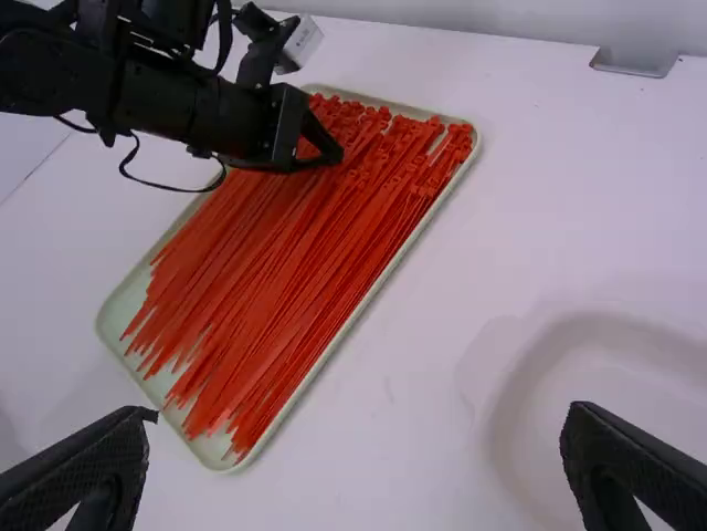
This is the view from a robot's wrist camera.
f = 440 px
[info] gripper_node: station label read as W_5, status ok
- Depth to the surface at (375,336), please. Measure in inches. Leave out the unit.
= 13.6
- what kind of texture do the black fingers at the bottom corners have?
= a fine bumpy grid texture
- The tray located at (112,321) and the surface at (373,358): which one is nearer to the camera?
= surface at (373,358)
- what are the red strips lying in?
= a pale, shallow tray
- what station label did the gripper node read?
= W_5
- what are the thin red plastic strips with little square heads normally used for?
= they're used to bundle or fasten things like cables together.
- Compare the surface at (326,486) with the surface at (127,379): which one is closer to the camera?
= surface at (326,486)
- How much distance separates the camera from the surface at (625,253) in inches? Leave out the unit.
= 12.1
